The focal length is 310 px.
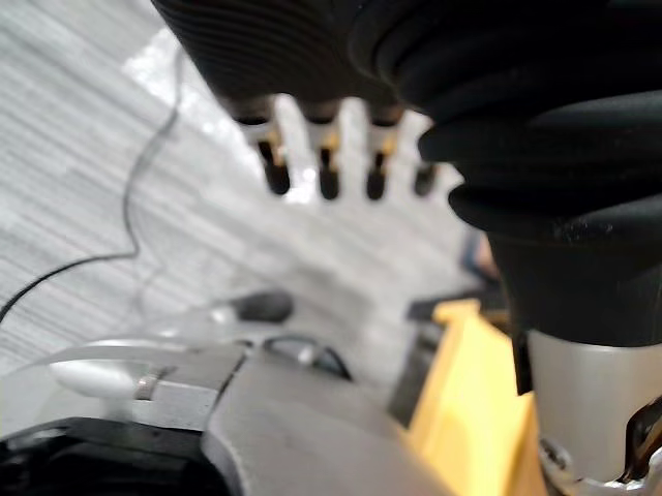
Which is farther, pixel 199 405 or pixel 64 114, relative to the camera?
pixel 64 114

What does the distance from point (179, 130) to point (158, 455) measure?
601 millimetres

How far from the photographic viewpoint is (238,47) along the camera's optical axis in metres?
0.07

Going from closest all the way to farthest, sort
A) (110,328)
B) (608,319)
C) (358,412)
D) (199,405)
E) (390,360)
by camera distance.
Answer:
(608,319) < (199,405) < (358,412) < (110,328) < (390,360)

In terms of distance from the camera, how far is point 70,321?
0.48m

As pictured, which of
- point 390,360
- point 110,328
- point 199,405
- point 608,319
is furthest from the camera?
point 390,360

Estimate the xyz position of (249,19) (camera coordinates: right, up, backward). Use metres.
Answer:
(-0.020, 0.052, -0.067)

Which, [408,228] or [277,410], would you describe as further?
[408,228]

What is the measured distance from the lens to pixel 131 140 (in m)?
0.55

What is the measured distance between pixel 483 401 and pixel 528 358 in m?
0.43

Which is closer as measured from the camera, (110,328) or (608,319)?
(608,319)

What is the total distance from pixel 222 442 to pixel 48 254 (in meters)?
0.57

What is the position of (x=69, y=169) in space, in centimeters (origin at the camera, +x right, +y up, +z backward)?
(-44.6, 14.5, -51.3)

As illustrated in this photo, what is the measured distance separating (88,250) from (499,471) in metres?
0.70

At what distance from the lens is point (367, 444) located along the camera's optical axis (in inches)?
5.46

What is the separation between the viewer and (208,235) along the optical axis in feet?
1.85

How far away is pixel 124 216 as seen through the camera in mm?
531

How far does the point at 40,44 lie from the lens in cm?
51.8

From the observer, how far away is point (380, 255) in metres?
0.67

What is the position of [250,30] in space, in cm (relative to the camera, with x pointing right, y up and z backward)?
(-2.0, 5.0, -6.9)

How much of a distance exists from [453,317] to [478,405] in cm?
13.3

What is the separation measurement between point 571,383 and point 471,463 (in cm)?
43.9

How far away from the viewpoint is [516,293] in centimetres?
7.2
